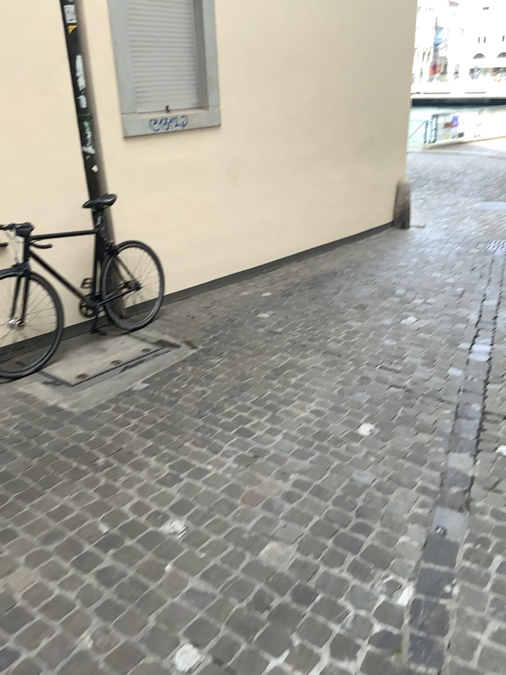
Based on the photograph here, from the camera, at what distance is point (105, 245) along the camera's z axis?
396 centimetres

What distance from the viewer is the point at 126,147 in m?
4.18

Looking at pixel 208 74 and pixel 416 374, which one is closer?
pixel 416 374

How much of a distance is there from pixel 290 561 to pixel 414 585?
431mm

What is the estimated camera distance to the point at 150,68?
4.24 m

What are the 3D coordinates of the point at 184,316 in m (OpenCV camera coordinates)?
(-0.55, -0.11, 4.61)

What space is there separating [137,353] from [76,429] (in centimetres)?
107

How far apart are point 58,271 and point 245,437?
78.8 inches

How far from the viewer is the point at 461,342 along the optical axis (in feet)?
13.6

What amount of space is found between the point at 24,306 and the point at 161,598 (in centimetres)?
237

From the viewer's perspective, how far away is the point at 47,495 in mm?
2375

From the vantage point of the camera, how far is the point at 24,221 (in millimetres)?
3621

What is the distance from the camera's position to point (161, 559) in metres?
2.02

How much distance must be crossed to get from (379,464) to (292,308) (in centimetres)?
233

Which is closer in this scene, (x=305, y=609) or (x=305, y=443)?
(x=305, y=609)

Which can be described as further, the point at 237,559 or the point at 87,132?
the point at 87,132

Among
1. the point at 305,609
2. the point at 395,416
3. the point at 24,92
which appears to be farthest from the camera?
the point at 24,92

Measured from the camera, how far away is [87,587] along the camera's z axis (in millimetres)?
1891

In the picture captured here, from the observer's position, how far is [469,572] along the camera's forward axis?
77.8 inches

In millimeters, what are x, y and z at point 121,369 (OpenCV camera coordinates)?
(-860, 257, 3680)

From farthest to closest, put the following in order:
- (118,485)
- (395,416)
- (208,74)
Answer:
(208,74)
(395,416)
(118,485)

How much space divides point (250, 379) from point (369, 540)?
152cm

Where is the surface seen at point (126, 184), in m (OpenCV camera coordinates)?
(-0.96, -1.11, 4.27)
